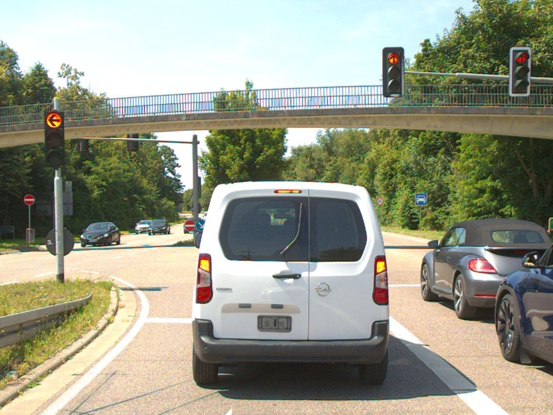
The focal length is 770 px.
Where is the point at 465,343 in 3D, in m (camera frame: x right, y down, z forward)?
(2.29, 1.57, 9.26)

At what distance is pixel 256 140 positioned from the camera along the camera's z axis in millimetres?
47876

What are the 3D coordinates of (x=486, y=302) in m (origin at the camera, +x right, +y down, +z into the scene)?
(3.05, 1.32, 11.13)

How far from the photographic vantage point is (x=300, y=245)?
659 centimetres

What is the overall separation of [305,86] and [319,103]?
103cm

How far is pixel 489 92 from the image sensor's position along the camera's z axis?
127 ft

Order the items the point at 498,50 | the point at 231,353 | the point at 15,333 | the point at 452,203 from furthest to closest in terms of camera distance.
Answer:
the point at 452,203, the point at 498,50, the point at 15,333, the point at 231,353

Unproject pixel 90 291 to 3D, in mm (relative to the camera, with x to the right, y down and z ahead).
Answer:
(-3353, 1442, 14024)

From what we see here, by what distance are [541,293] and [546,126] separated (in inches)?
1134

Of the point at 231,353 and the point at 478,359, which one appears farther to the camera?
the point at 478,359

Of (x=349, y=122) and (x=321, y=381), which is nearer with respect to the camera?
(x=321, y=381)

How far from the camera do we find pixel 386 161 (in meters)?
71.2

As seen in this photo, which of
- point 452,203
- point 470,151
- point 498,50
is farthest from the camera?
point 452,203

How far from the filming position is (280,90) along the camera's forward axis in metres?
37.1

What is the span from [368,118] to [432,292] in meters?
23.4

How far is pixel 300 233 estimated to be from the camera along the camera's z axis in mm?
6549

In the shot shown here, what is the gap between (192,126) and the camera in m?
39.4

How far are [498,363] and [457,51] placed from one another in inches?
1321

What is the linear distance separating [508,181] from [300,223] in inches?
1474

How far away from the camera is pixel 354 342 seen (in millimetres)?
6535

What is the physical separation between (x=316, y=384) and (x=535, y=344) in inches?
104

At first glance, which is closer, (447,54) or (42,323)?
(42,323)

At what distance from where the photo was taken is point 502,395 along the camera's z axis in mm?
6695
